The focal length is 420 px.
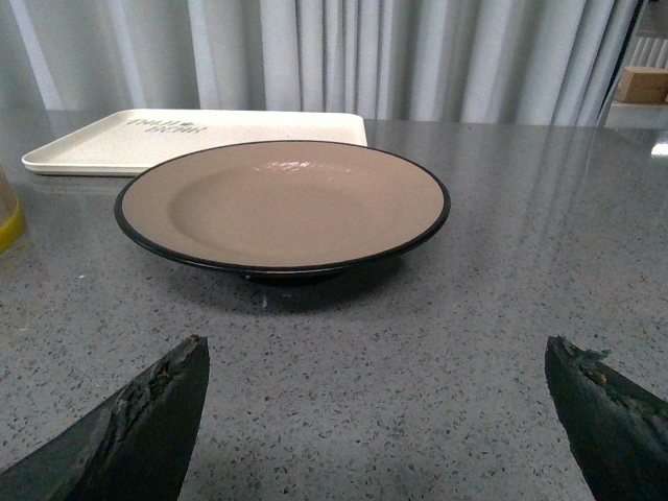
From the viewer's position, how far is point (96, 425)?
0.07 meters

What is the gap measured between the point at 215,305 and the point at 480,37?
0.60 m

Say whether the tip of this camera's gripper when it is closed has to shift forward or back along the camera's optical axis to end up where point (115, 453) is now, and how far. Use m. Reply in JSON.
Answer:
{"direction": "back", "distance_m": 0.035}

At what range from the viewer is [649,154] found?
564mm

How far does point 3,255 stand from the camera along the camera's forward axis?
30.7cm

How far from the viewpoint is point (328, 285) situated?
28.0 centimetres

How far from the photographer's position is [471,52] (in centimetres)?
65.1

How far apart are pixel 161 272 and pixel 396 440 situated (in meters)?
0.20

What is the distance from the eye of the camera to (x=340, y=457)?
17.3 centimetres

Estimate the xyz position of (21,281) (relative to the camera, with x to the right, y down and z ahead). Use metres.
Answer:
(-0.212, 0.017, 0.279)

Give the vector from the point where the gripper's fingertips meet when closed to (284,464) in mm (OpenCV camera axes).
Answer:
(-28, 64, 70)

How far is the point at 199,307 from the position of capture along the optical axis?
10.10 inches

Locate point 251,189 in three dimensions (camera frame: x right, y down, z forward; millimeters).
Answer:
(-71, -57, 356)

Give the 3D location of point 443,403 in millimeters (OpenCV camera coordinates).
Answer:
(52, 71, 198)

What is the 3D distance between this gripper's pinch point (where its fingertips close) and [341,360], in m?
0.12

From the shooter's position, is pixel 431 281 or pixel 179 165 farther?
pixel 179 165

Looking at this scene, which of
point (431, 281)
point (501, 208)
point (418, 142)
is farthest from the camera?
point (418, 142)

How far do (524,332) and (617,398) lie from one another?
17.9cm

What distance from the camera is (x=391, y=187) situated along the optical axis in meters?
0.33

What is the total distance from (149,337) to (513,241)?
279 mm

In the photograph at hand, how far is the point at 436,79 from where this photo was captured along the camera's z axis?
0.66 metres

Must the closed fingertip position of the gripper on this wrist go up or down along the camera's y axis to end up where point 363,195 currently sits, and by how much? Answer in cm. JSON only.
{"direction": "up", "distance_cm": 7.1}

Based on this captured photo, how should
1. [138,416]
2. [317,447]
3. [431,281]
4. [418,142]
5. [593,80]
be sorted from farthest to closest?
[593,80] > [418,142] > [431,281] > [317,447] > [138,416]

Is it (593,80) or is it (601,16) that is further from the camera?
(593,80)

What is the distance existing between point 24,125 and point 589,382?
783mm

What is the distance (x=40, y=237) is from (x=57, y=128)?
0.38m
